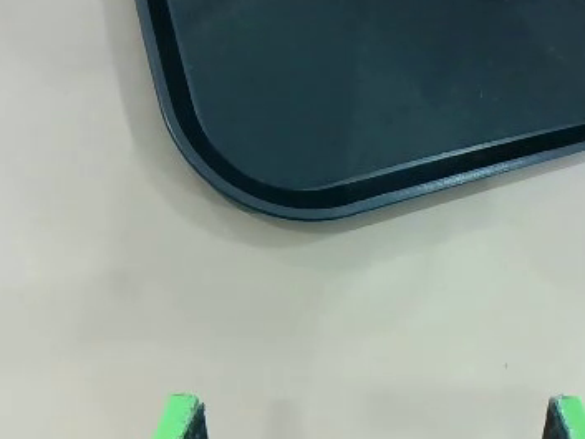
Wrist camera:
| camera proximity point [145, 431] vs point [395, 168] | Point [145, 431]. |
| estimated 3D distance, point [58, 5] to point [395, 168] | 165 mm. |
| point [32, 403] camera distance | 210 mm. |
| sensor-to-point [257, 28] distance | 250 mm. |
| estimated depth of point [58, 5] | 239 mm. |
| point [37, 25] depth (from camera) | 235 mm. |
